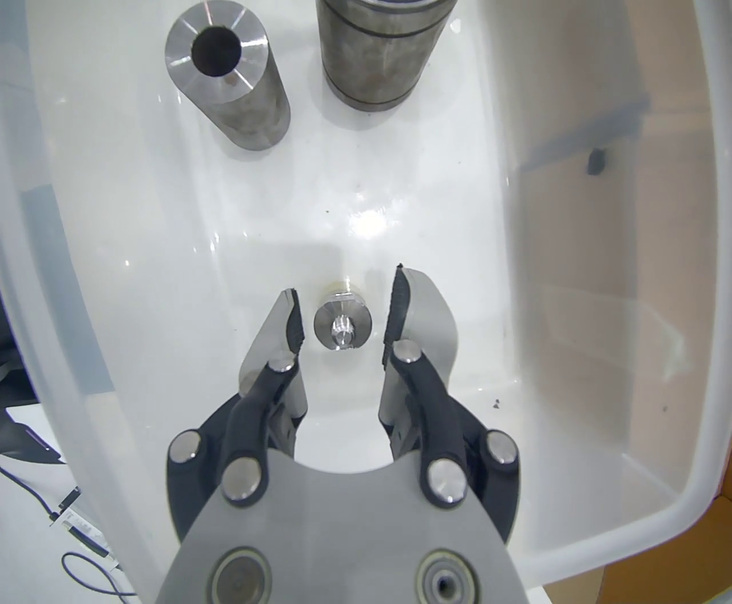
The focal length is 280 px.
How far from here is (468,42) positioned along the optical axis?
0.455 feet

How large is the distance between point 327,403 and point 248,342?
6.3 centimetres

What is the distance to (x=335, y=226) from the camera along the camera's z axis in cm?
15.4

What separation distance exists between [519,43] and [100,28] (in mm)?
207

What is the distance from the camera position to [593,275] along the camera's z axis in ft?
0.36

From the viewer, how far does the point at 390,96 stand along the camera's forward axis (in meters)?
0.13

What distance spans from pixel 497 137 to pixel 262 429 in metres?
0.18

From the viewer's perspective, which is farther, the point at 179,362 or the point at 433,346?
the point at 179,362

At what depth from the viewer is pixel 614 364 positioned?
0.11 metres

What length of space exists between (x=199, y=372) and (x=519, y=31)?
24.6cm

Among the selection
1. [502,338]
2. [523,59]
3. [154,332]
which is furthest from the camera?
[502,338]

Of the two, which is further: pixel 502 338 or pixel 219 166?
pixel 502 338

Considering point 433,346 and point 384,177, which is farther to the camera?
point 384,177

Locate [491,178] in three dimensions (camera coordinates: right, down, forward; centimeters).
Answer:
(7.8, -6.6, 15.2)

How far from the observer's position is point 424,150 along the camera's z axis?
149 mm

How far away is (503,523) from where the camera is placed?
5.5 centimetres

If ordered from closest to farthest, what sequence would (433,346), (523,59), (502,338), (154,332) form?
(433,346), (523,59), (154,332), (502,338)

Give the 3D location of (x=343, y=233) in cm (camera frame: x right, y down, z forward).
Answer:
(-0.7, -3.3, 15.5)

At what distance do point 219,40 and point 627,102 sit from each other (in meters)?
0.15

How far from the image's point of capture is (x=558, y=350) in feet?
0.46

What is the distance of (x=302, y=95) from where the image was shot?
141mm

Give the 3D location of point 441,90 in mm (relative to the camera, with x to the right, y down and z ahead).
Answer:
(47, -110, 143)

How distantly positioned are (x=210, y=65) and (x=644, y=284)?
0.589 ft
